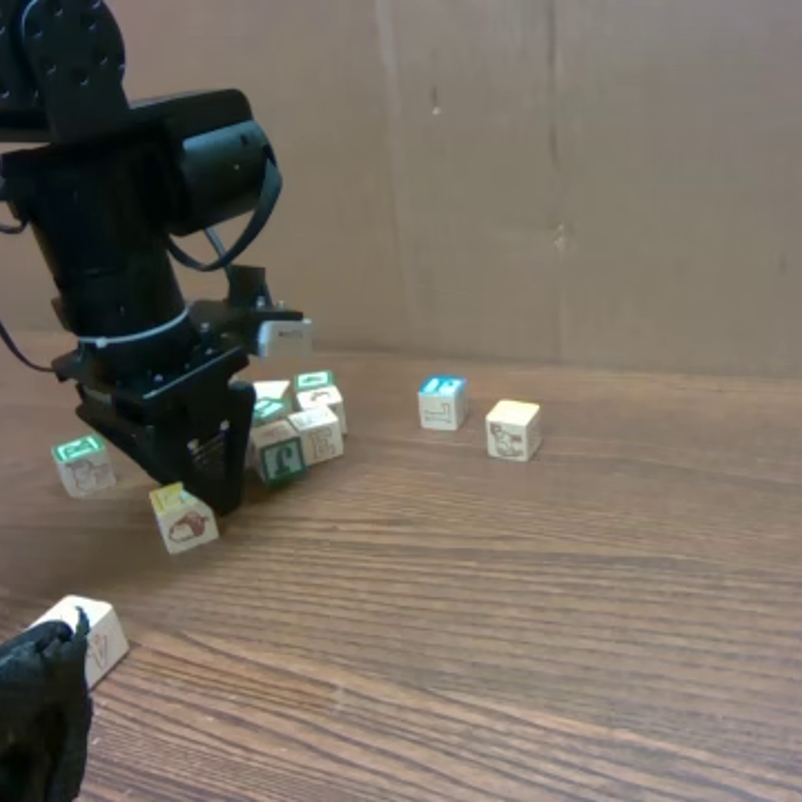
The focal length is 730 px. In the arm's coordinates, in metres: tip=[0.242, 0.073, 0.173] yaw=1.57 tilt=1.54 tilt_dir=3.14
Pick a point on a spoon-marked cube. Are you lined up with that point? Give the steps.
Spoon-marked cube: at (188, 522)
Where the gripper would land, going straight down: below the image
Error right in the image ≈ -0.179 m
Error up in the image ≈ 0.283 m
Image right, in the arm's axes = (cos(yaw), sin(yaw)) = (cos(1.57), sin(1.57)) = (0.001, 1.000)
Image up, in the arm's axes = (-sin(yaw), cos(yaw)) = (-1.000, 0.001)
Move = error right · image right + error up · image up = -0.179 · (0.001, 1.000) + 0.283 · (-1.000, 0.001) = (-0.283, -0.179) m
New position = tip + move = (0.242, 0.073) + (-0.283, -0.179) = (-0.041, -0.106) m
Length of the move = √((-0.283)² + (-0.179)²) = 0.335 m
Lined up (within 0.02 m)? 0.335 ≥ 0.02, so no
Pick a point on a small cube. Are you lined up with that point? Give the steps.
Small cube: at (513, 419)
Where the gripper would land, going straight down: below the image
Error right in the image ≈ 0.020 m
Error up in the image ≈ 0.366 m
Image right, in the arm's axes = (cos(yaw), sin(yaw)) = (cos(1.57), sin(1.57)) = (0.001, 1.000)
Image up, in the arm's axes = (-sin(yaw), cos(yaw)) = (-1.000, 0.001)
Move = error right · image right + error up · image up = 0.020 · (0.001, 1.000) + 0.366 · (-1.000, 0.001) = (-0.366, 0.020) m
New position = tip + move = (0.242, 0.073) + (-0.366, 0.020) = (-0.124, 0.093) m
Length of the move = √((-0.366)² + 0.020²) = 0.367 m
Lined up (within 0.02 m)? 0.367 ≥ 0.02, so no
